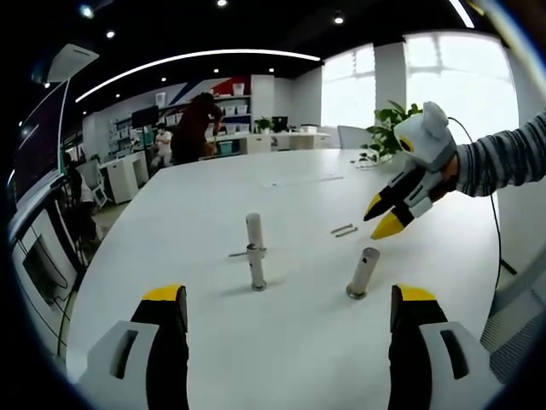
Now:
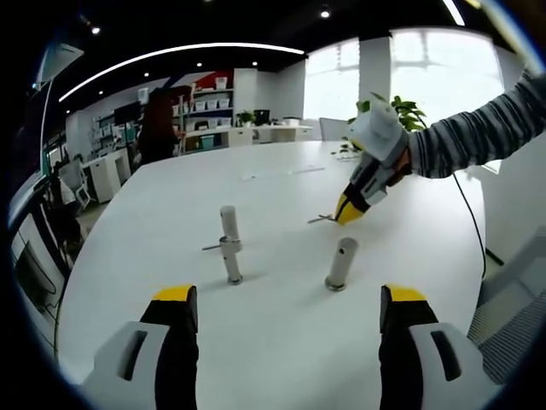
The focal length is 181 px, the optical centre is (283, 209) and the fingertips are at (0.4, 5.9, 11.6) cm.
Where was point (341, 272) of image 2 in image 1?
[362, 280]
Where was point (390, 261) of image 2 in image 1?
[411, 271]
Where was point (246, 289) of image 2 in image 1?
[269, 295]
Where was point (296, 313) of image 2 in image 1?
[317, 320]
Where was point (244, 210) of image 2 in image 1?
[268, 217]
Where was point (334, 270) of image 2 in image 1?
[356, 278]
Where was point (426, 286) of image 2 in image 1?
[444, 294]
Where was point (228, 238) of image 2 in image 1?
[255, 246]
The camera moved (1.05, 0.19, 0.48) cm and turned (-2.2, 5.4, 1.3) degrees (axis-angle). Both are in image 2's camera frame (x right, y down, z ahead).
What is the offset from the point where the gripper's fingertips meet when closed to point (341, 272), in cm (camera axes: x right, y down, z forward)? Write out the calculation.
Same point in image 1: (362, 280)
Lens distortion: too large to triangulate
Estimated depth: about 17.8 cm
Right of the camera: about 6.1 cm
Down from the camera: about 6.7 cm
From the fingertips = (right, down, depth) - fingertips = (6.1, 6.7, 17.8) - (0.4, 5.9, 11.6) = (5.7, 0.8, 6.2) cm
Between the fingers? no
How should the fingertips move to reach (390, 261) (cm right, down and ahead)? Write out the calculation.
Same point in image 1: (411, 271)
Lens distortion: too large to triangulate
Estimated depth: about 22.5 cm
Right of the camera: about 15.6 cm
Down from the camera: about 7.7 cm
From the fingertips = (right, down, depth) - fingertips = (15.6, 7.7, 22.5) - (0.4, 5.9, 11.6) = (15.2, 1.8, 10.9) cm
Between the fingers? no
